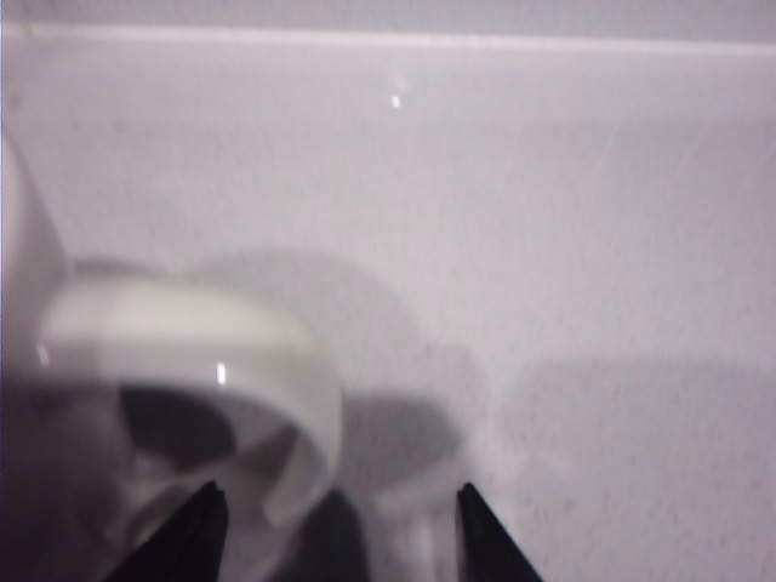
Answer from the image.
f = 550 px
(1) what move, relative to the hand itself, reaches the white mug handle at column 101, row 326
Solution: 30 mm left / 39 mm up / 3 mm back
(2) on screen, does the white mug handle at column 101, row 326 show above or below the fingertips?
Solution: above
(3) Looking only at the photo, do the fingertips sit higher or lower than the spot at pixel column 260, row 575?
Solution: higher
